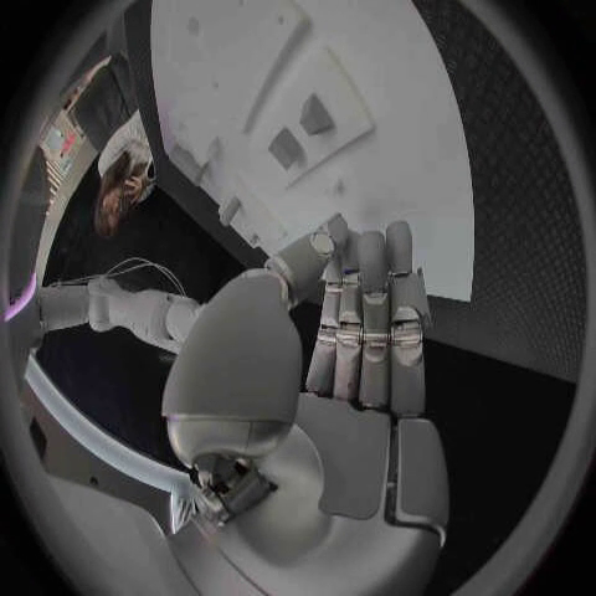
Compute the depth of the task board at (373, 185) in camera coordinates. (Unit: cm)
~12.0cm
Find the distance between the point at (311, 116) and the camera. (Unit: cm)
~7.8cm
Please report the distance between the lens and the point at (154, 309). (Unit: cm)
~30.0cm
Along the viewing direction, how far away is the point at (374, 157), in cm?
~10.1cm
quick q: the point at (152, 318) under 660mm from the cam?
Yes
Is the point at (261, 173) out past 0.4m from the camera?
No
